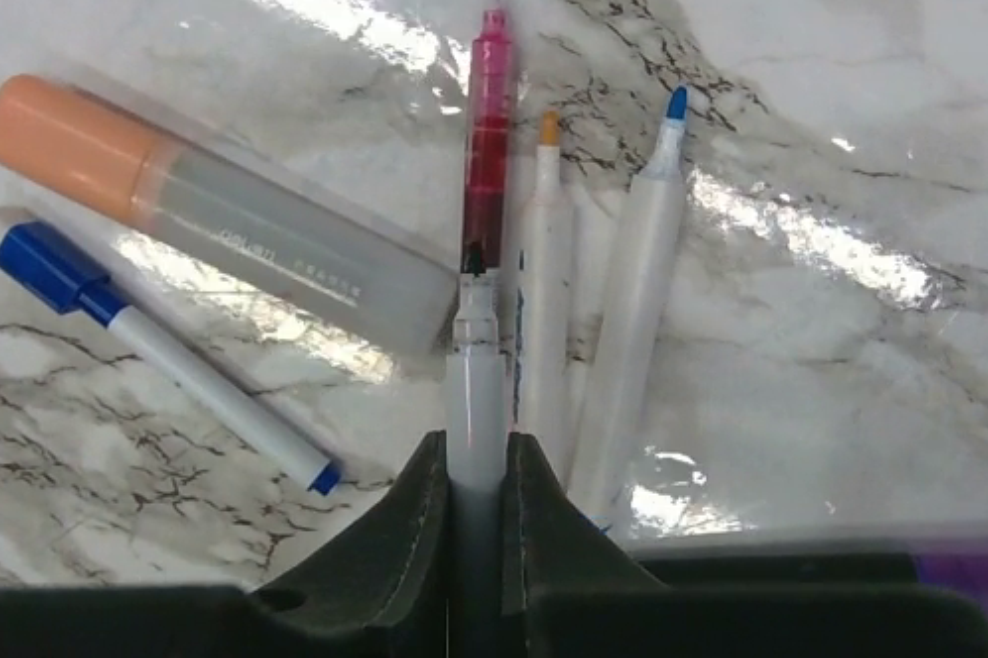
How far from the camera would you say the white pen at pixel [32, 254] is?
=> About 195 mm.
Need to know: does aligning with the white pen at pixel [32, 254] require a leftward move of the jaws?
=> Yep.
